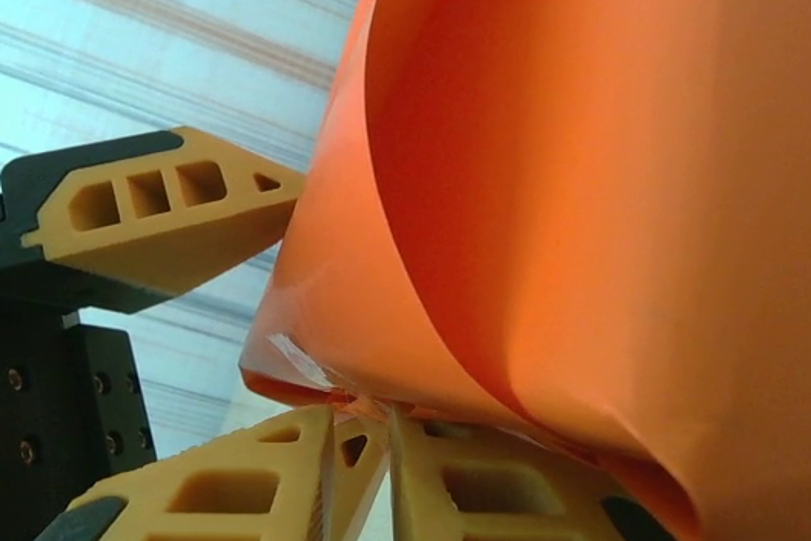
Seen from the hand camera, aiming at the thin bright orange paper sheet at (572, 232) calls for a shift up.
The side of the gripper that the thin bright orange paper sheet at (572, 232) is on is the right.
